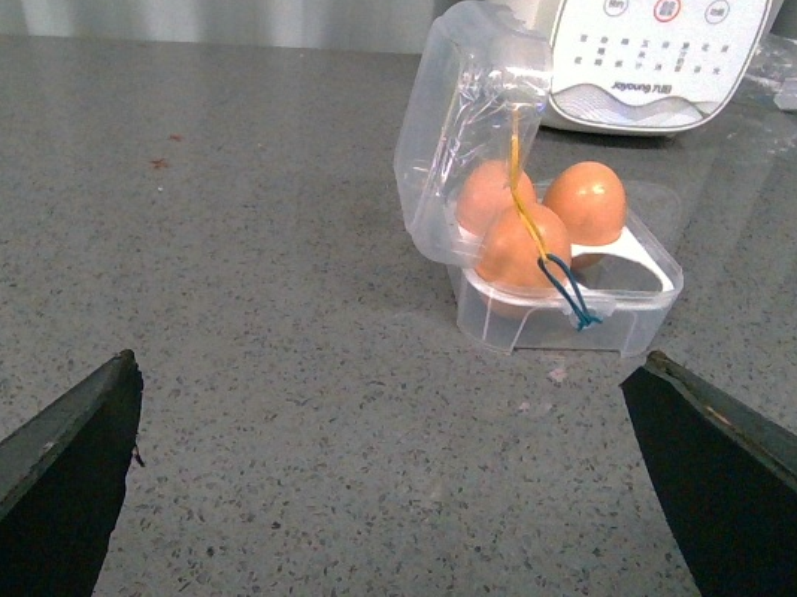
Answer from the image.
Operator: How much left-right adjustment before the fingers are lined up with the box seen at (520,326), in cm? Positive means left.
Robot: -7.6
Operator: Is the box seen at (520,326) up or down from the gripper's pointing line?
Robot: down
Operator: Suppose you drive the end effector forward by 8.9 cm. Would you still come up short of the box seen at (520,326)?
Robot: yes
